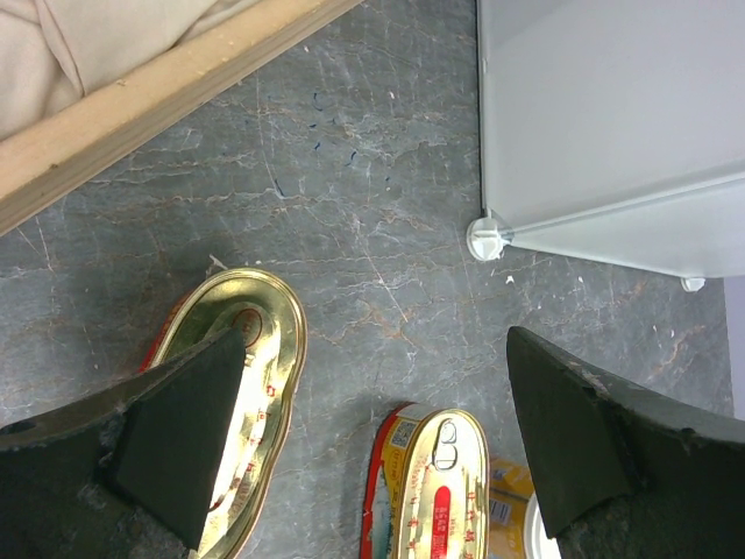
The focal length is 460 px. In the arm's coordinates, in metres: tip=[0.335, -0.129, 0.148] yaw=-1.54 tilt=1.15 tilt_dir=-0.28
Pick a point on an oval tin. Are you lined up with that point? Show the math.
Oval tin: pixel (427, 478)
Spot straight below the gripper: (263, 345)
Gap right in the image ≈ 0.110 m
Gap up in the image ≈ -0.078 m
Image right, in the arm's axes = (cos(yaw), sin(yaw)) = (cos(-1.54), sin(-1.54)) = (0.031, -1.000)
Image up, in the arm's axes = (-sin(yaw), cos(yaw)) = (1.000, 0.031)
Move = gap right · image right + gap up · image up = 0.110 · (0.031, -1.000) + (-0.078) · (1.000, 0.031) = (-0.075, -0.112) m
New position = tip + move = (0.335, -0.129) + (-0.075, -0.112) = (0.260, -0.241) m
Length of the move = √((-0.075)² + (-0.112)²) = 0.135 m
Lined up (within 0.02 m)? 0.135 ≥ 0.02, so no
